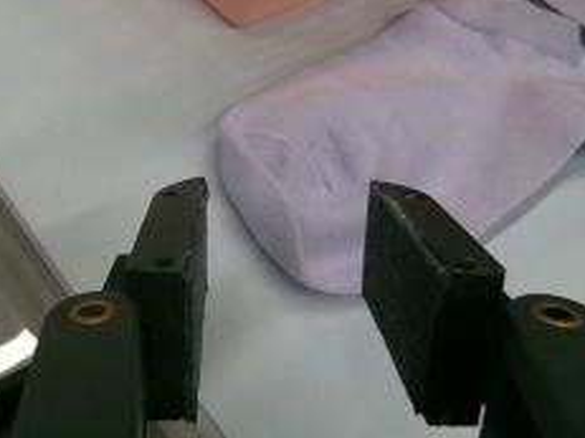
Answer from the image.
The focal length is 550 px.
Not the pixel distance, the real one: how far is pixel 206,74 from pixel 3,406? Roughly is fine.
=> 0.13 metres
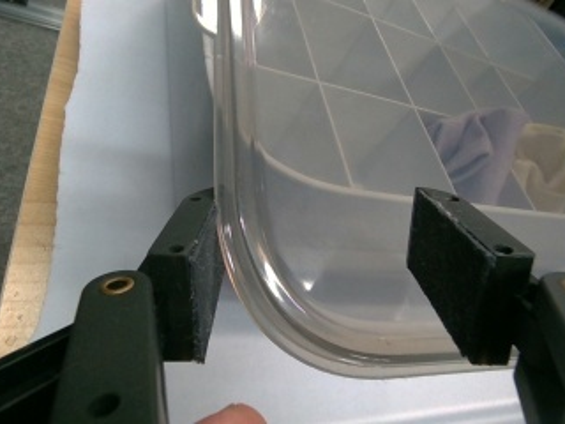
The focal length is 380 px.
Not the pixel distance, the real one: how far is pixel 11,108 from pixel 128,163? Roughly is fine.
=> 0.93 metres
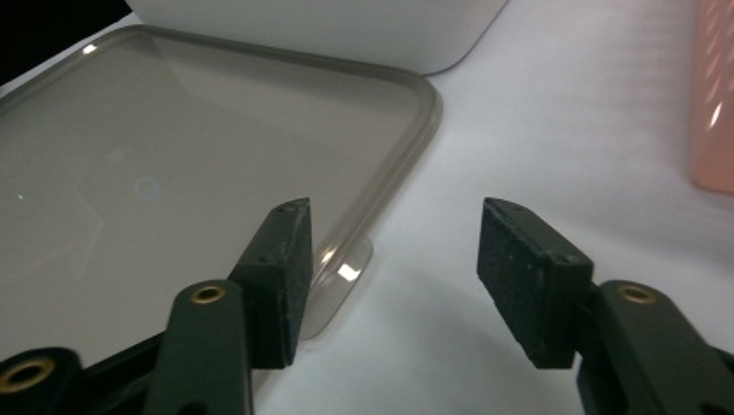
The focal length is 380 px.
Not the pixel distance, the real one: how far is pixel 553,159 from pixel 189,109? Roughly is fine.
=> 0.21 metres
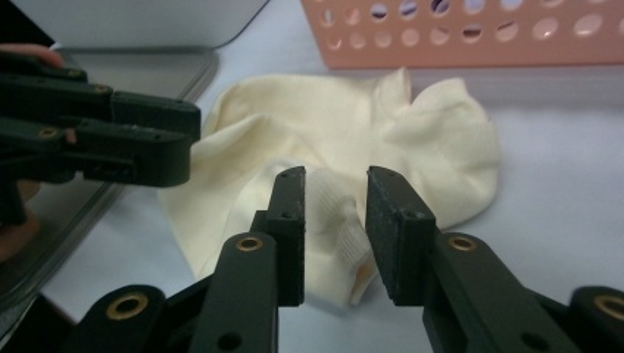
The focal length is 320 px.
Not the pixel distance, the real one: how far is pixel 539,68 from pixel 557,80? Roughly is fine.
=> 0.01 metres
